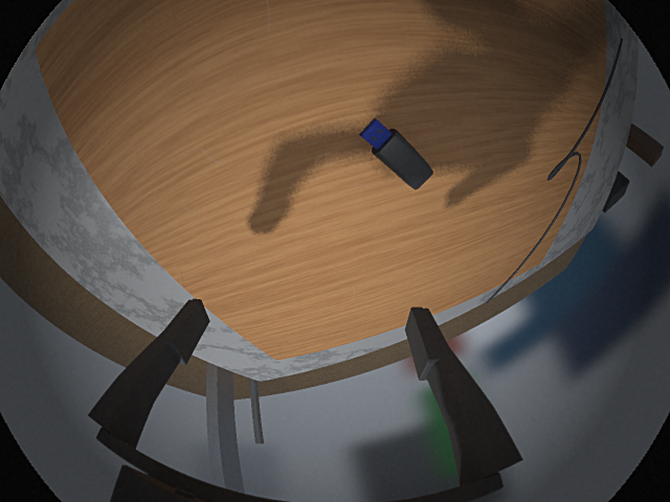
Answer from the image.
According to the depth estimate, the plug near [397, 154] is 0.112 m from the camera.
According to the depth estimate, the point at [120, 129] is 0.071 m from the camera.
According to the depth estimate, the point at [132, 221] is 0.110 m from the camera.
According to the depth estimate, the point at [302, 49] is 0.074 m from the camera.
